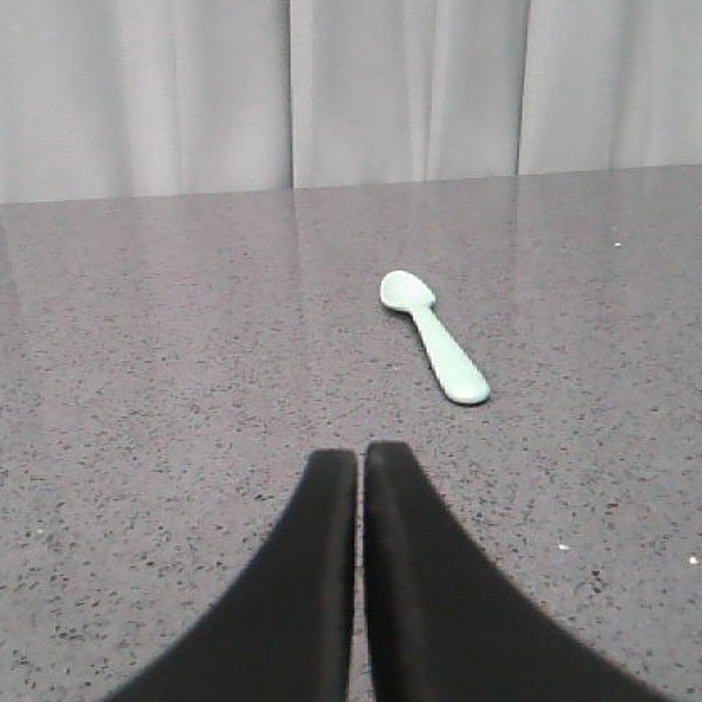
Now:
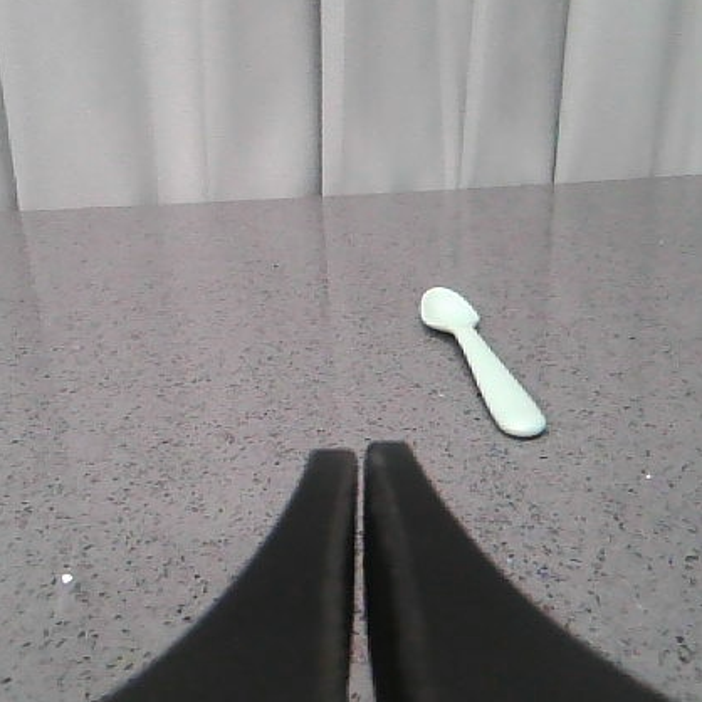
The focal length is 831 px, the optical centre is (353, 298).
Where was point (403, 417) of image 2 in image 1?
[359, 388]
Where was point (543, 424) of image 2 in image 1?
[487, 392]
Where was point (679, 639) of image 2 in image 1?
[594, 573]
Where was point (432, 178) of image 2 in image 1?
[400, 171]
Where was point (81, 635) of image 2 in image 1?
[53, 579]
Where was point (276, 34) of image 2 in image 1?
[246, 31]
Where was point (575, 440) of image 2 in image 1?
[516, 406]
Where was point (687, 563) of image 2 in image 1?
[608, 510]
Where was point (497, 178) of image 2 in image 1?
[463, 171]
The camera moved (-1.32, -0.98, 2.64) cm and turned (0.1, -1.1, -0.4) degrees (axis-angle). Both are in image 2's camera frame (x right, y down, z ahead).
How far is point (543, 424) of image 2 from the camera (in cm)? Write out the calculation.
In image 1: (487, 392)
Lens distortion: small
Without the rotation = (487, 392) rotated by (-0.1, 1.1, 0.4) degrees = (503, 395)
Shift in x = 503 - 543 = -40 px
Pixels from centre = 503 - 353 = 150 px
Depth = (focal length * move right - pixels from centre * move ahead) / shift = (831 * (-1.32) - 150 * 2.64) / (-40) = (-1096.92 - 396) / (-40) = -1492.92 / (-40) = 37.3 cm
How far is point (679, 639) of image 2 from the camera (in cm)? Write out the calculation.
In image 1: (594, 573)
Lens distortion: small
Without the rotation = (594, 573) rotated by (-0.1, 1.1, 0.4) degrees = (610, 578)
Shift in x = 610 - 679 = -69 px
Pixels from centre = 610 - 353 = 257 px
Depth = (focal length * move right - pixels from centre * move ahead) / shift = (831 * (-1.32) - 257 * 2.64) / (-69) = (-1096.92 - 678.48) / (-69) = -1775.4 / (-69) = 25.7 cm
